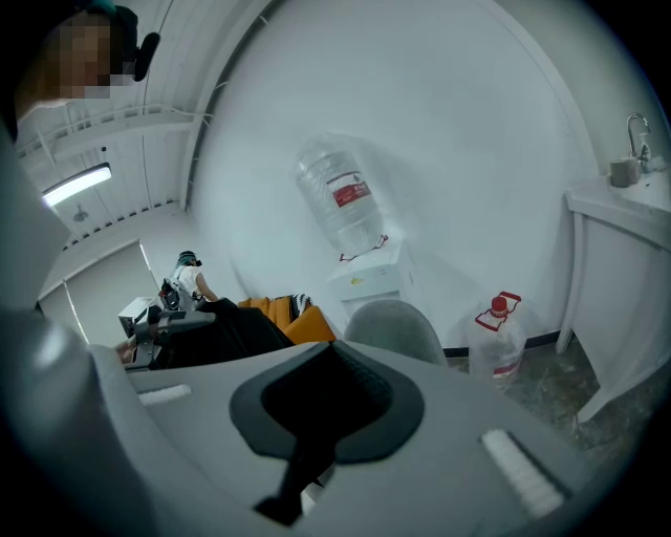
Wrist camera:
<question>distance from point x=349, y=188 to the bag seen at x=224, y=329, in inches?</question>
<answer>22.5 in</answer>
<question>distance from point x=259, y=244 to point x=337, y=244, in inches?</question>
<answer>42.0 in</answer>
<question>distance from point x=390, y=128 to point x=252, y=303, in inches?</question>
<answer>85.0 in</answer>
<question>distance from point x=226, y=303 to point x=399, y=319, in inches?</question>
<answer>16.3 in</answer>
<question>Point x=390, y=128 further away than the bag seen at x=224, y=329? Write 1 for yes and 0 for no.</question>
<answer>1</answer>
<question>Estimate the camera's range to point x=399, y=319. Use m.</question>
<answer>0.393 m</answer>
